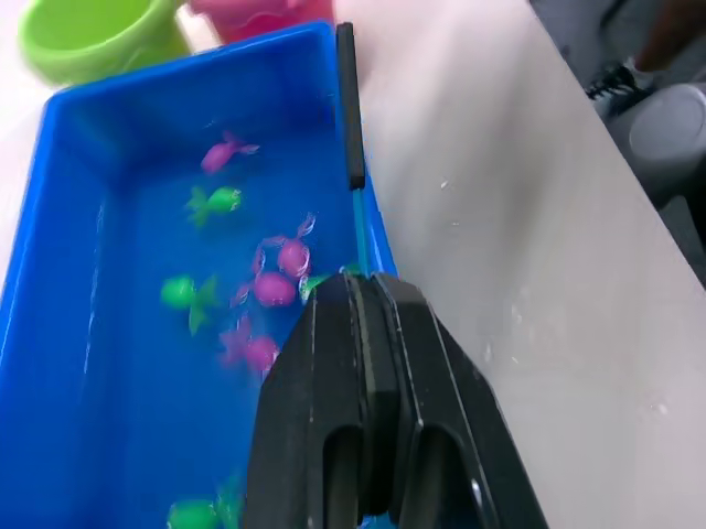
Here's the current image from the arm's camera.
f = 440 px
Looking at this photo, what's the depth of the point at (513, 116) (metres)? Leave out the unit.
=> 0.323
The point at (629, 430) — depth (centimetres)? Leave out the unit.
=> 20.9
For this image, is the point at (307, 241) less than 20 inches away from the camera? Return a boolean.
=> true
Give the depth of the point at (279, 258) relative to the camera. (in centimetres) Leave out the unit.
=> 25.4
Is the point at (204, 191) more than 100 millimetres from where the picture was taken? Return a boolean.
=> true
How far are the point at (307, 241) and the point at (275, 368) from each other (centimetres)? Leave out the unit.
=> 20.0
